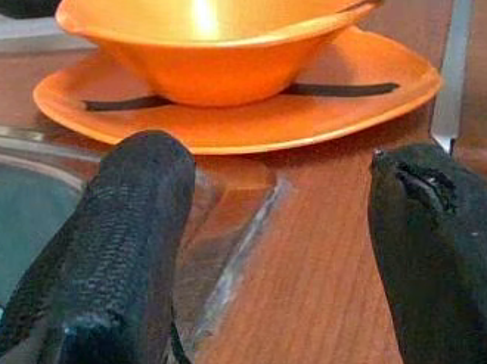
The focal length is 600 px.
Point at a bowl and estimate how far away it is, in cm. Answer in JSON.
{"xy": [245, 11], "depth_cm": 43.4}
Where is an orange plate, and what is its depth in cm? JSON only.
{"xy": [357, 59], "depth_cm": 39.6}
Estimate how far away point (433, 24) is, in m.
0.492
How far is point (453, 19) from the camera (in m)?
0.499
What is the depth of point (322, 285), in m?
0.217
